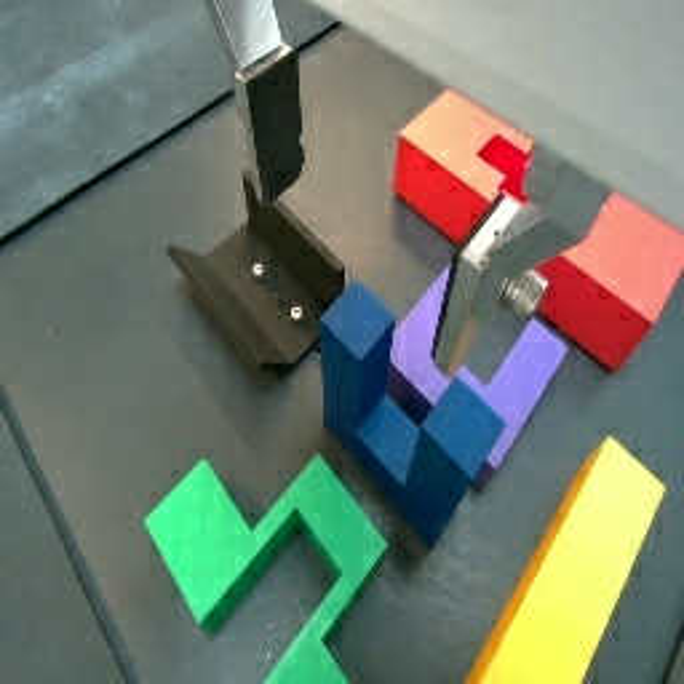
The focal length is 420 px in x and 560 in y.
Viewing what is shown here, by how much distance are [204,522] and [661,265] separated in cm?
35.0

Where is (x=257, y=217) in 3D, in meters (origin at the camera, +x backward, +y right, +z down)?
(-0.377, -0.069, -0.084)

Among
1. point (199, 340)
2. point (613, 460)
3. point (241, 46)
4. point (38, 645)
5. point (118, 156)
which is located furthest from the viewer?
point (118, 156)

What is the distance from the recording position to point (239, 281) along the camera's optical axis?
362 mm

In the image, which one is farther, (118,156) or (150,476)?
(118,156)

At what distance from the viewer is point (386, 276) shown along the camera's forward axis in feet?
1.224

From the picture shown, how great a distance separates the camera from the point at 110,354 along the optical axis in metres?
0.338

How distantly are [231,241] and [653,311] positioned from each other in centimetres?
33.6

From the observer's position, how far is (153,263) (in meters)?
0.379

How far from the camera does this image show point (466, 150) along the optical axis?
36.5 centimetres

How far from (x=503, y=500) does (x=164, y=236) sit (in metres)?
0.338

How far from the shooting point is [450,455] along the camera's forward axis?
19.6cm

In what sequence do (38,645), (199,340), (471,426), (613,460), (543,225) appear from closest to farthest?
(543,225) < (471,426) < (38,645) < (613,460) < (199,340)

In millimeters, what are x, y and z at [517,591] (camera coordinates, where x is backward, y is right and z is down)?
(-252, 111, 115)

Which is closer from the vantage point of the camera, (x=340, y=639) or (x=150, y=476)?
(x=340, y=639)

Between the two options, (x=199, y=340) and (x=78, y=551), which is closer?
(x=78, y=551)

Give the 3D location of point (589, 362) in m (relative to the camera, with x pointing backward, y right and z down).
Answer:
(-0.335, 0.206, 0.013)

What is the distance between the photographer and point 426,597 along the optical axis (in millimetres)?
261

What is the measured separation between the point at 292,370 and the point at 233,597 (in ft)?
0.430

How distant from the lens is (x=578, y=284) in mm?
313

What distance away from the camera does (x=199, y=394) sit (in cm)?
32.3

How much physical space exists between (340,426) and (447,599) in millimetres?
106

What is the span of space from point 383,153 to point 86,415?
0.336m
